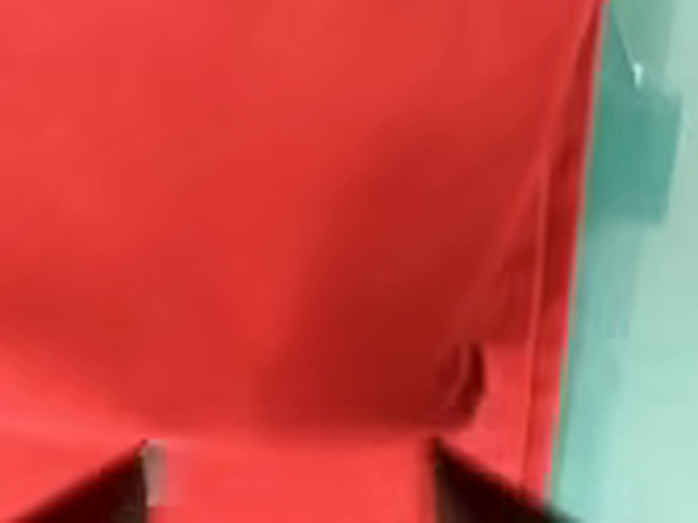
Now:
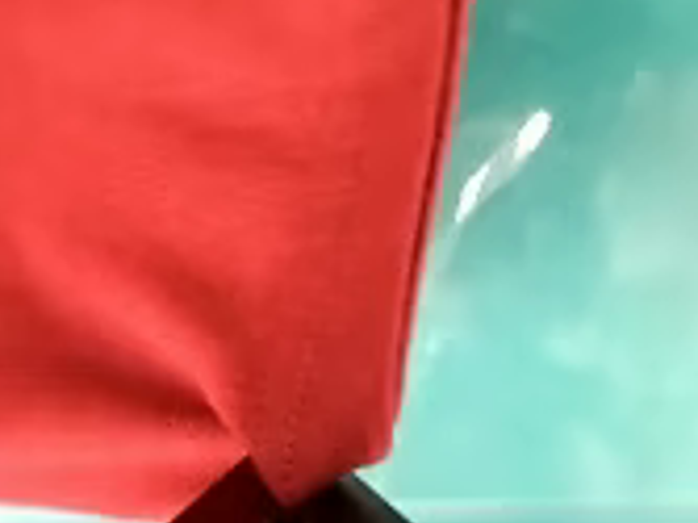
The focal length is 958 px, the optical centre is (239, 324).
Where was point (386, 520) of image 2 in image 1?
on the gripper
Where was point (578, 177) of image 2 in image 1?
out of view
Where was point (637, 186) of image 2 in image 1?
out of view
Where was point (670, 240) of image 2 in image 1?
out of view
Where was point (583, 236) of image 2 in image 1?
out of view
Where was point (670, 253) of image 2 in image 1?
out of view
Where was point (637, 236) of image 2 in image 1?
out of view
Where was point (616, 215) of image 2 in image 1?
out of view
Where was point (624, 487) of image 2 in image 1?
out of view
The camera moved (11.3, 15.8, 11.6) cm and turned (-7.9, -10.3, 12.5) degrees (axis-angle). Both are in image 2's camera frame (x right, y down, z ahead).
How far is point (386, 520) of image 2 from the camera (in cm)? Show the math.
Match in image 1: it moves with the camera, so can't triangulate
Depth ≈ 13.3 cm
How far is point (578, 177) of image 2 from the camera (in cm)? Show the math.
Match in image 1: out of view, so can't triangulate
Depth ≈ 20.6 cm
